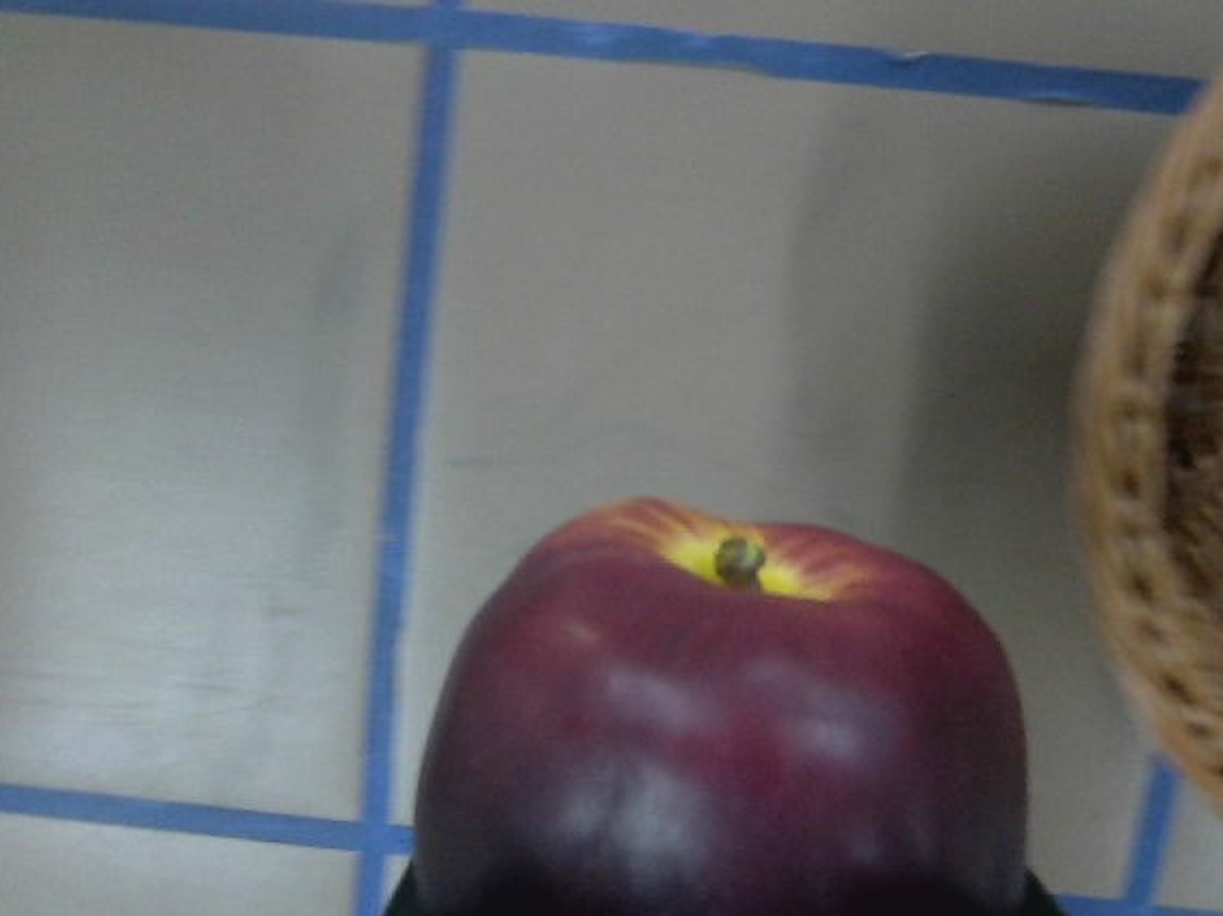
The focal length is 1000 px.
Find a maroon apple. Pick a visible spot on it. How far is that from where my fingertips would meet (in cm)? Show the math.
Where the fingertips would meet: at (706, 889), depth ≈ 16.0 cm
Maroon apple: at (724, 778), depth ≈ 11.5 cm
Forward = object depth − fingertip depth = 11.5 − 16.0 = -4.5 cm
Right of the fingertips ≈ -0.1 cm
Down from the fingertips ≈ -2.9 cm
Straight-line distance = √(forward² + right² + down²) = √((-4.5)² + (-0.1)² + (-2.9)²) = 5.4 cm
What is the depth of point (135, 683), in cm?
30.4
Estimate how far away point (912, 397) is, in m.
0.28
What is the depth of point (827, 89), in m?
0.27
